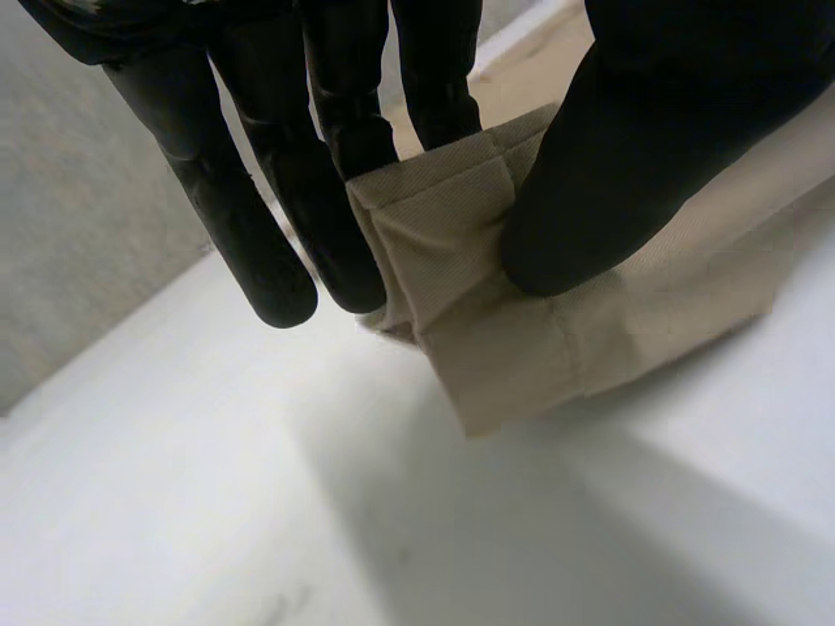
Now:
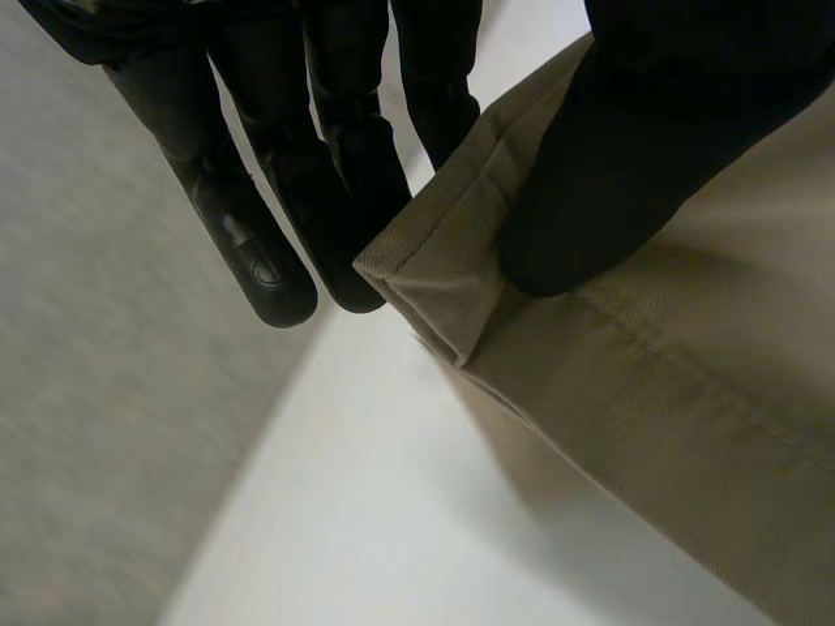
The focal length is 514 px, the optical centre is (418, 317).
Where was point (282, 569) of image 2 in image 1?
[144, 367]
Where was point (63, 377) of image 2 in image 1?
[12, 131]
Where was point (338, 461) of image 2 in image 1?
[233, 296]
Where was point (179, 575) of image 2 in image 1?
[58, 362]
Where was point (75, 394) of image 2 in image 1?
[18, 152]
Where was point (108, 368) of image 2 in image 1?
[60, 143]
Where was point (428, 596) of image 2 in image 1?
[243, 393]
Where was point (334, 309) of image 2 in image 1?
hidden
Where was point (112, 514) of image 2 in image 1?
[14, 279]
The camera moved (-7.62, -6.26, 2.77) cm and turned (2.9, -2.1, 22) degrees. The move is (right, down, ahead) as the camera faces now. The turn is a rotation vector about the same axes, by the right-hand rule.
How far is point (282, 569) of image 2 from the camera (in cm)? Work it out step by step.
Same point in image 1: (144, 367)
Lens distortion: small
Without the rotation = (144, 367) rotated by (-2.9, 2.1, -22) degrees = (207, 487)
Disparity in y = 487 − 569 = -82 px
Pixels from centre = 487 − 317 = 170 px
Depth = (focal length × move down − pixels from centre × move ahead) / disparity = (514 × (-6.26) − 170 × 2.77) / (-82) = (-3217.64 − 470.9) / (-82) = -3688.54 / (-82) = 45.0 cm
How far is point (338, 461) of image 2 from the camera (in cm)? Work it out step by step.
Same point in image 1: (233, 296)
Lens distortion: small
Without the rotation = (233, 296) rotated by (-2.9, 2.1, -22) degrees = (264, 388)
Disparity in x = 264 − 338 = -74 px
Pixels from centre = 264 − 418 = -154 px
Depth = (focal length × move right − pixels from centre × move ahead) / disparity = (514 × (-7.62) − (-154) × 2.77) / (-74) = (-3916.68 − (-426.58)) / (-74) = -3490.1 / (-74) = 47.2 cm
